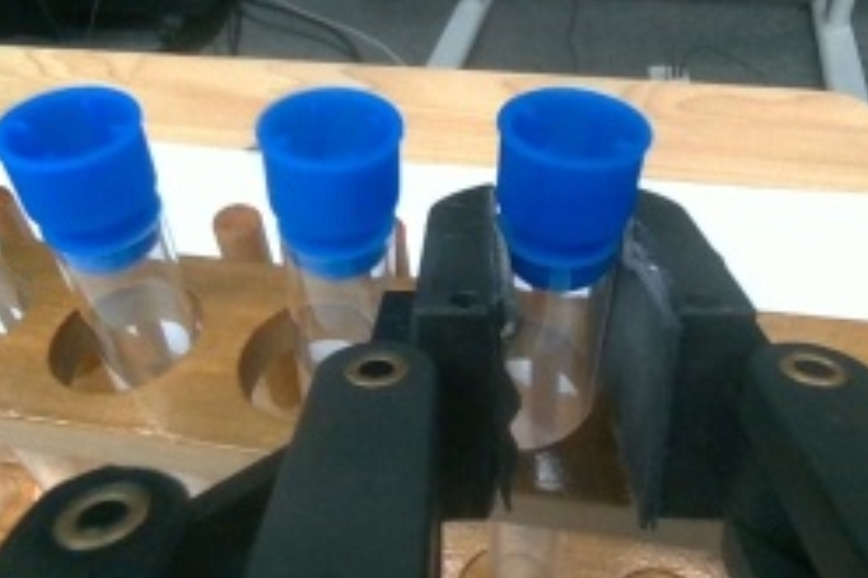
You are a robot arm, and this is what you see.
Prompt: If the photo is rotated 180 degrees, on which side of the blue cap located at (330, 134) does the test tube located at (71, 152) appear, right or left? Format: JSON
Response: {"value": "right"}

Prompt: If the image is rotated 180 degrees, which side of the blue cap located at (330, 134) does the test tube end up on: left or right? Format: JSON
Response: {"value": "right"}

